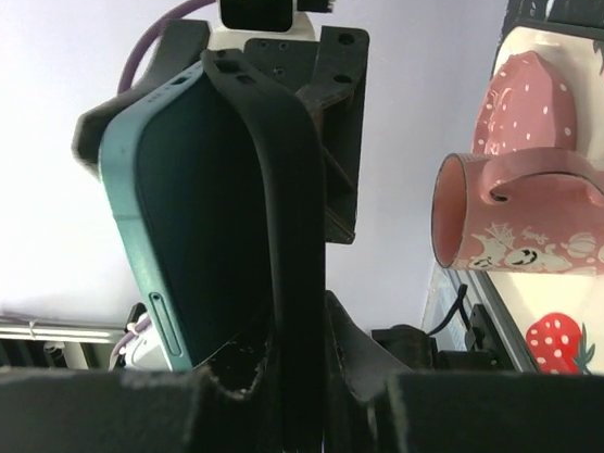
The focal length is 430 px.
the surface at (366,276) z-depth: 31.3 inches.
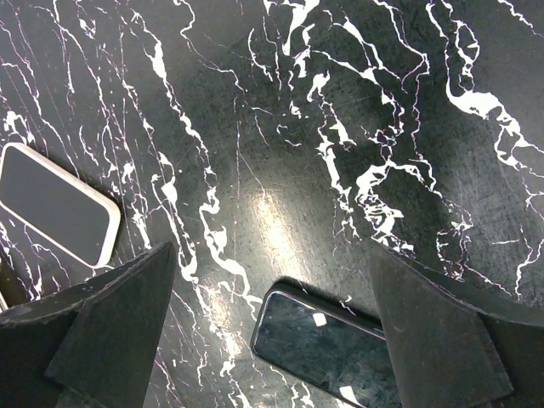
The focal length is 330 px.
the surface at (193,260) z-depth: 12.1 inches.
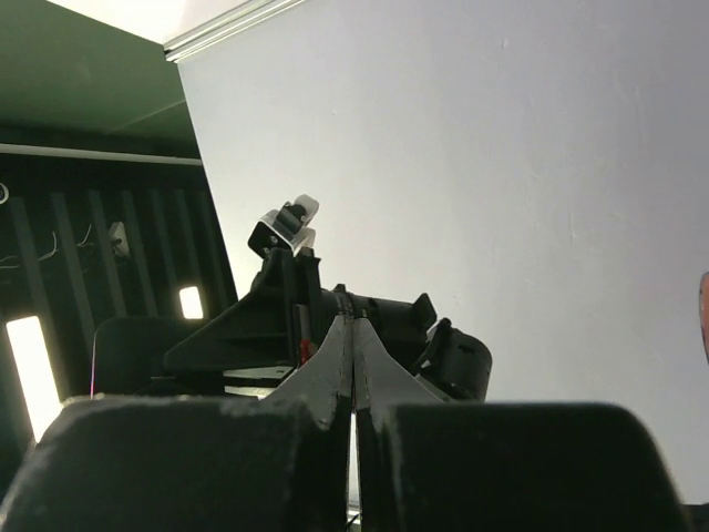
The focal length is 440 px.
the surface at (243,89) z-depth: 34.9 inches.
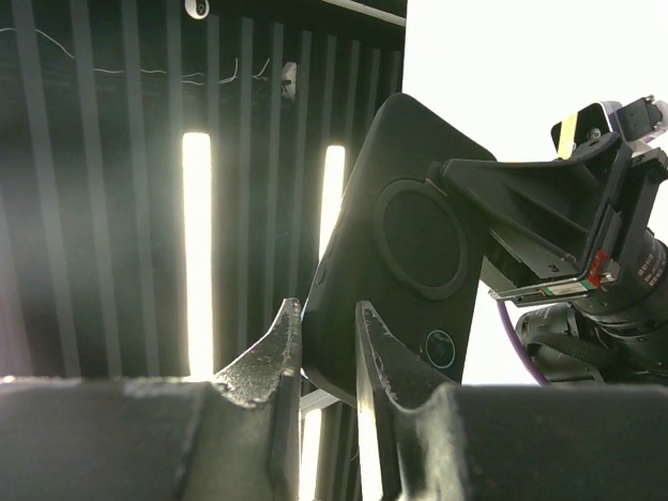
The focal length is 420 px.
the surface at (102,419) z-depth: 1.3 inches.
